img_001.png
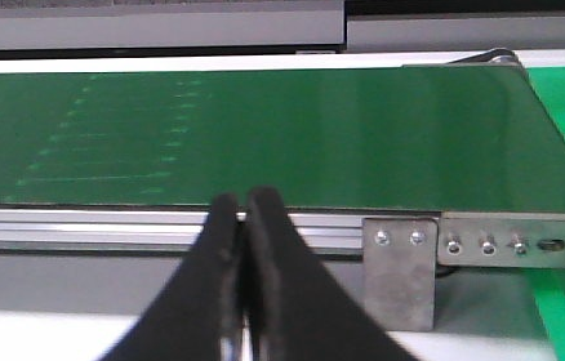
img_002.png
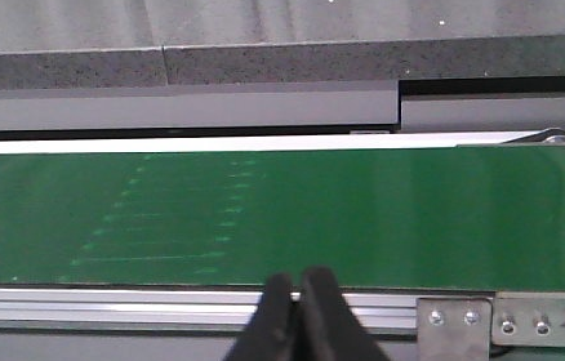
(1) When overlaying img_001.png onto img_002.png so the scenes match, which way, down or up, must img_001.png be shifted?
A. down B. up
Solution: A. down
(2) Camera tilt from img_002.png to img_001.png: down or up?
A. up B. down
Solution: B. down
